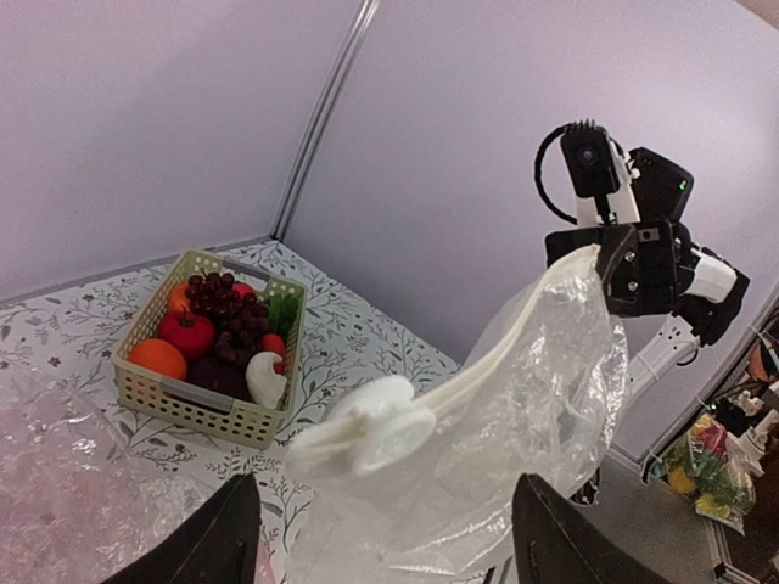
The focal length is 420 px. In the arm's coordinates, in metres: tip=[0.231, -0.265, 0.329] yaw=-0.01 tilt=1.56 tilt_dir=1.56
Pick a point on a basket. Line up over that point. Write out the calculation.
Basket: at (195, 408)
Going straight down, the gripper lands: below the image
Error right in the image: about -0.103 m
Error up in the image: about 0.248 m
Image right, in the arm's axes = (cos(yaw), sin(yaw)) = (cos(-0.01), sin(-0.01)) = (1.000, -0.010)
Image up, in the arm's axes = (-sin(yaw), cos(yaw)) = (0.010, 1.000)
Move = error right * image right + error up * image up = -0.103 * (1.000, -0.010) + 0.248 * (0.010, 1.000) = (-0.101, 0.249) m
New position = tip + move = (0.231, -0.265) + (-0.101, 0.249) = (0.130, -0.016) m
Length of the move = sqrt((-0.101)^2 + 0.249^2) = 0.269 m
Lined up to begin with (within 0.02 m)? 0.269 >= 0.02, so no
